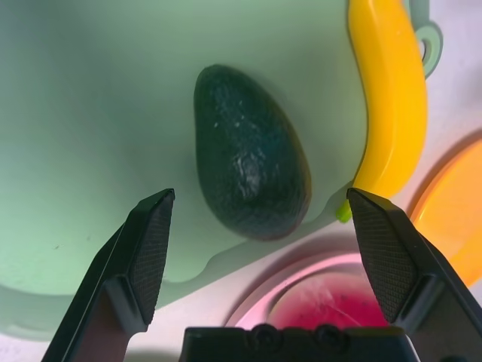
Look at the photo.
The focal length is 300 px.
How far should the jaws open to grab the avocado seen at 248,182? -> 5.6 cm wide.
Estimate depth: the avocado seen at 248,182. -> I'd estimate 14.3 cm.
